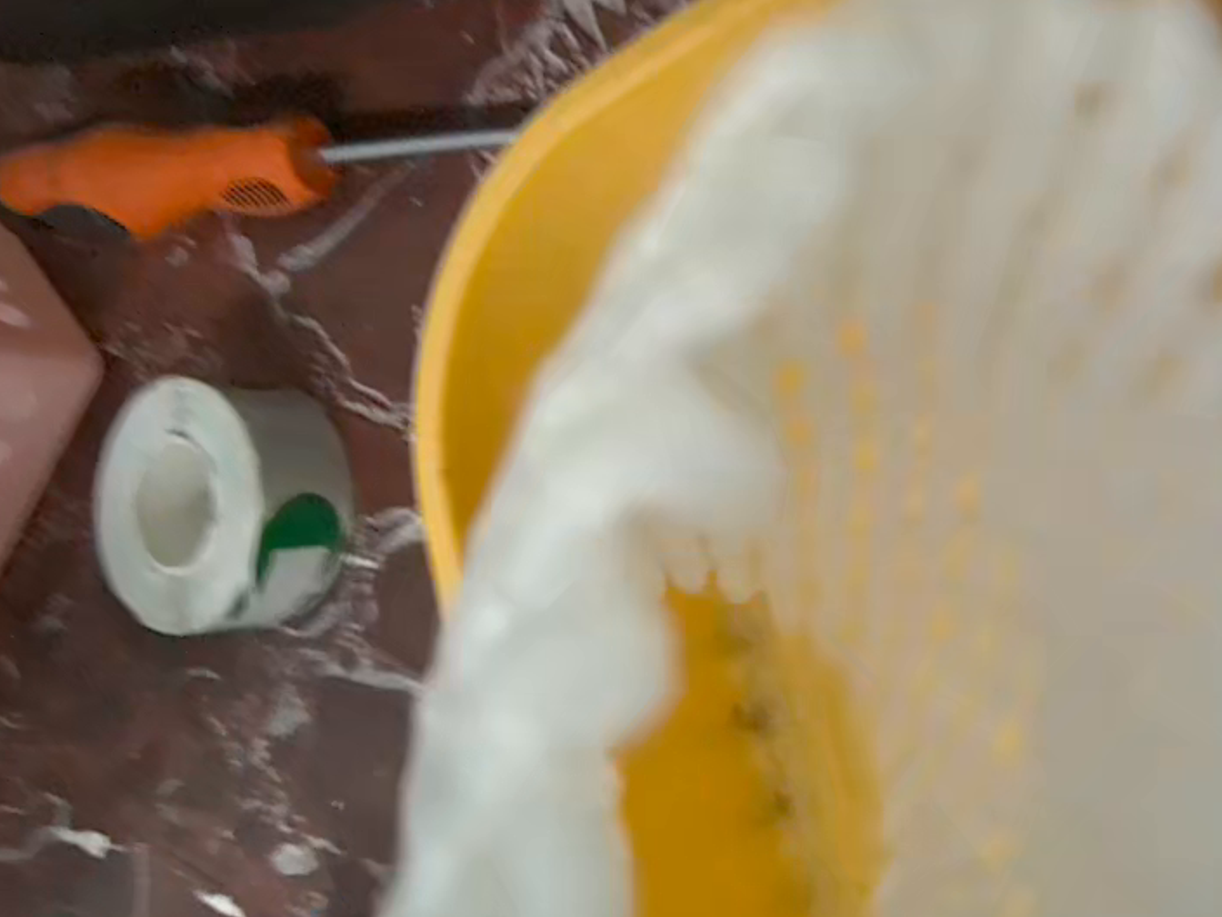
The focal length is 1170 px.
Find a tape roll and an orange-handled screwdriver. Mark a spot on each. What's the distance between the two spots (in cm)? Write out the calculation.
Tape roll: pixel (219, 468), depth ≈ 25.7 cm
Orange-handled screwdriver: pixel (150, 178), depth ≈ 27.8 cm
Offset in the image plane ≈ 6.8 cm
Depth offset = 27.8 − 25.7 = 2.1 cm
Straight-line distance = √(offset in the image plane² + depth offset²) = √(6.8² + 2.1²) = 7.1 cm
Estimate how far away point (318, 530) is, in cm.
26.7
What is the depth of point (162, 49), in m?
0.309
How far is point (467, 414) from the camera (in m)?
0.182
